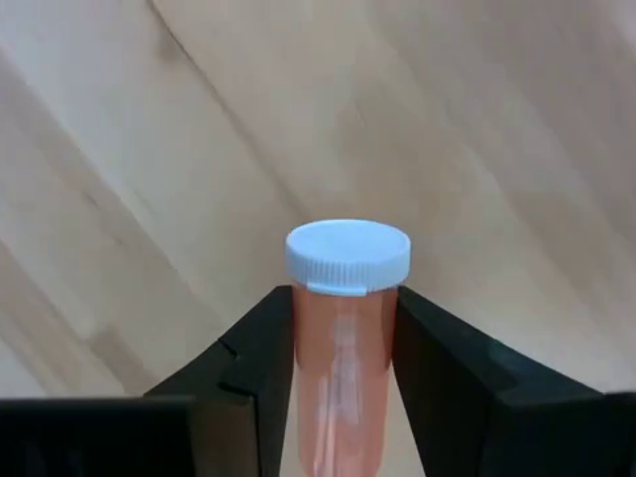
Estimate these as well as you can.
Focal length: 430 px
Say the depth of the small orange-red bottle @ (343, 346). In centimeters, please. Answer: 9.3
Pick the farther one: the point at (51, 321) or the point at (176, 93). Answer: point at (51, 321)
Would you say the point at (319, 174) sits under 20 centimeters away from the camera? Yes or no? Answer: Yes
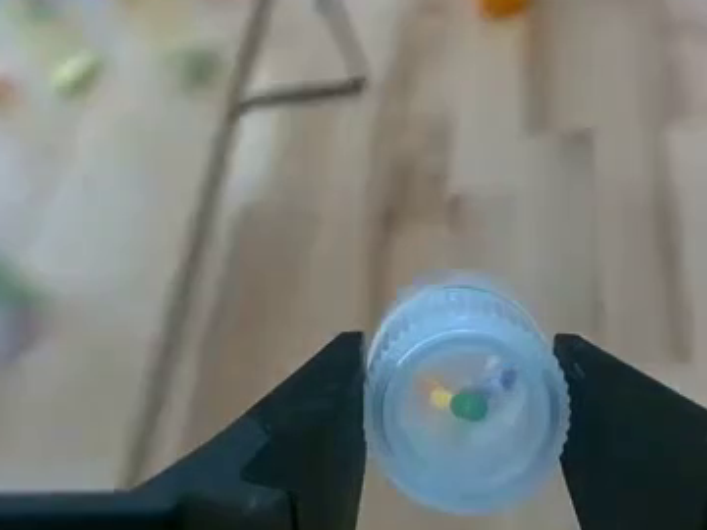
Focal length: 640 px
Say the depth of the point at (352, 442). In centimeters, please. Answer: 8.7
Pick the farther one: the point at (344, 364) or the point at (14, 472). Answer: point at (14, 472)
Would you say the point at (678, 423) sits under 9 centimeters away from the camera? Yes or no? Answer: Yes
